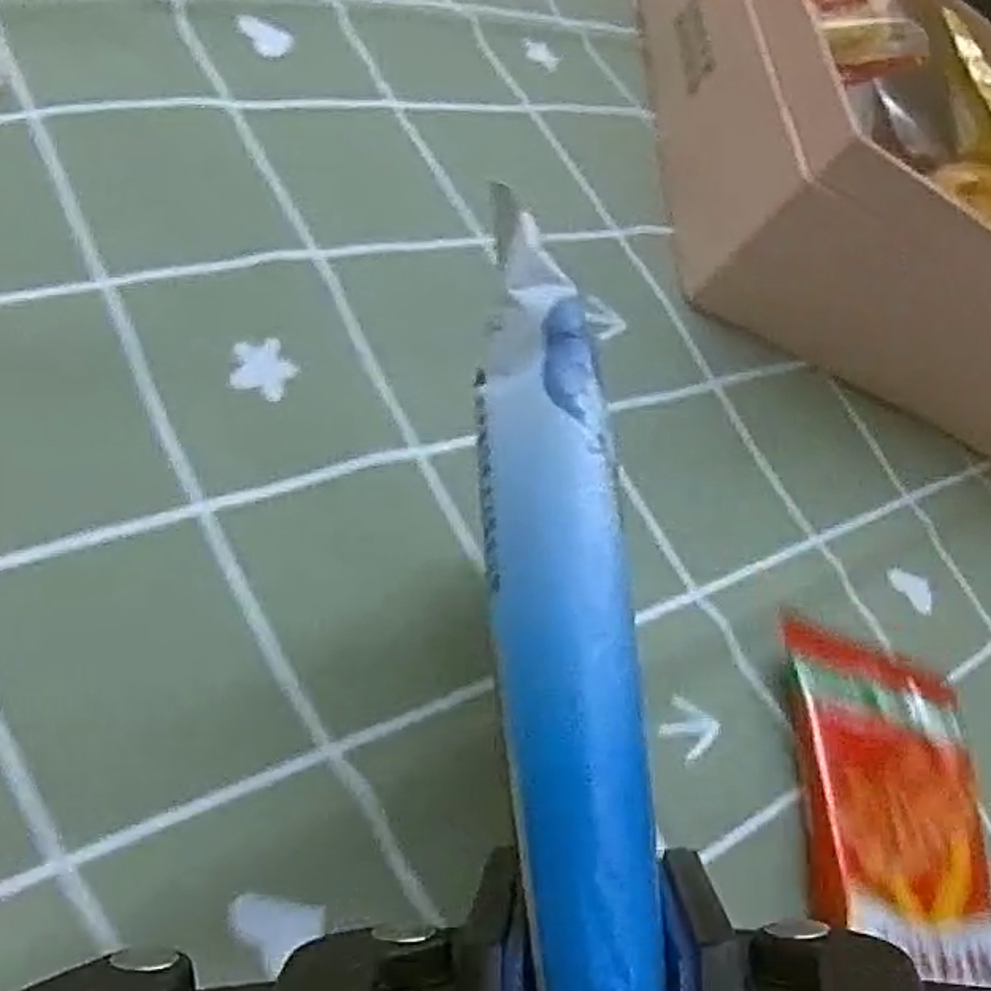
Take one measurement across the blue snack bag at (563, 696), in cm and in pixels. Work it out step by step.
Physical span ≈ 1.5 cm
Opposite edges: (500, 704), (642, 687)
Span in pixels = √((642 - 500)² + (704 - 687)²) = 143 px
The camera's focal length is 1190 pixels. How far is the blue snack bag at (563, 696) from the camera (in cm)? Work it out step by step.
Depth = focal length × physical span / span in pixels = 1190 × 1.5 / 143 = 12.5 cm
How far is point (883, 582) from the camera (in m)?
0.306
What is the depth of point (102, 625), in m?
0.179
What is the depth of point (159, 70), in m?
0.245
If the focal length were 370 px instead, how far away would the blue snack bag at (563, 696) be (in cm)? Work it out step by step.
Depth = focal length × physical span / span in pixels = 370 × 1.5 / 143 = 3.9 cm
